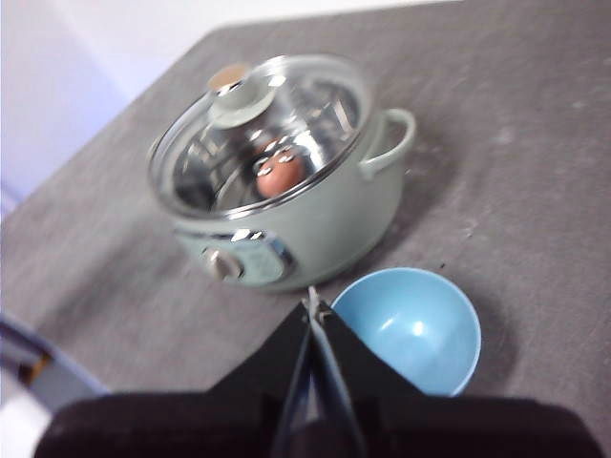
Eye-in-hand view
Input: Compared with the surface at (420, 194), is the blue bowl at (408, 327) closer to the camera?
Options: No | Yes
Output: Yes
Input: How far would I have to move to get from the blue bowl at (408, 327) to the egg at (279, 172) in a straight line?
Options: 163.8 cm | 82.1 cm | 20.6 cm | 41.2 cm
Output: 20.6 cm
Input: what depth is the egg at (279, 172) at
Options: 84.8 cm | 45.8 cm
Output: 45.8 cm
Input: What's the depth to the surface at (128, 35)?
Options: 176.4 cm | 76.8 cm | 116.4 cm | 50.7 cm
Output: 116.4 cm
